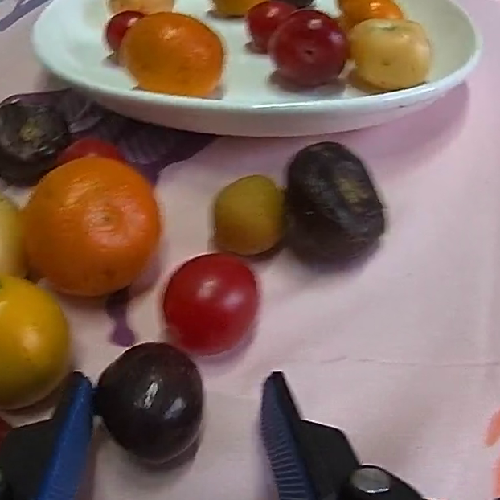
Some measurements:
Sweeping the yellow-orange citrus farther from the dark plum: fingers go on which side of the yellow-orange citrus, left or right, in the camera view?
=> right
Which way does the yellow-orange citrus slide in the picture if it's pulled toward the big orange at pixel x=92, y=227, left or right?
=> right
Rotating the image by a full turn, which half holds the big orange at pixel x=92, y=227, left or right?
=> left
Ignoring the half of the frame that the dark plum is in, which half remains to look at, left or right?
=> right
